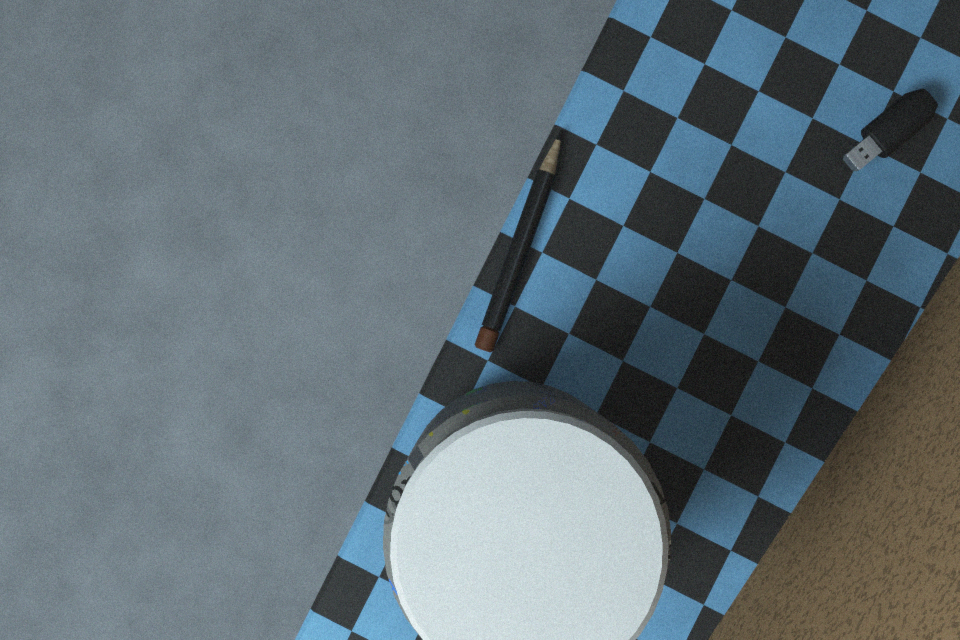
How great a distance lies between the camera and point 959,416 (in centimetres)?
40.2

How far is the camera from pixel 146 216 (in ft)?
4.001

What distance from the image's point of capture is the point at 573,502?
0.366m

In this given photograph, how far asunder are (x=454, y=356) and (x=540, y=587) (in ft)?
0.494

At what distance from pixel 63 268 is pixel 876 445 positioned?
0.944 metres

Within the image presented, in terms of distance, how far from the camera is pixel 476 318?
0.500m

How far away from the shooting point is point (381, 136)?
1220mm

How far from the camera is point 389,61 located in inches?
48.05

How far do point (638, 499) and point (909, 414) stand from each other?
13.3 centimetres

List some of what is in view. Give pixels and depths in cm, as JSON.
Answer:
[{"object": "plug", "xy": [892, 128], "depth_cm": 48.9}, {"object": "jar", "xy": [526, 522], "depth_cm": 36.6}]

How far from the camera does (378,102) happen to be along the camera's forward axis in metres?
1.220

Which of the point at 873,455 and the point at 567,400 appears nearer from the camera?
the point at 567,400

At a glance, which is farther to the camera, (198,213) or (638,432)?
(198,213)

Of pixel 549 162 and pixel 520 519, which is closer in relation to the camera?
pixel 520 519

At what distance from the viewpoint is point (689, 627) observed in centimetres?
49.9

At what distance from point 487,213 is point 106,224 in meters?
0.370

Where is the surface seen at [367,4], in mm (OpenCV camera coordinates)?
(-109, -307, 1221)

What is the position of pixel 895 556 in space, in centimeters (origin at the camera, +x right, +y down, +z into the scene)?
(12.6, 7.2, 38.2)
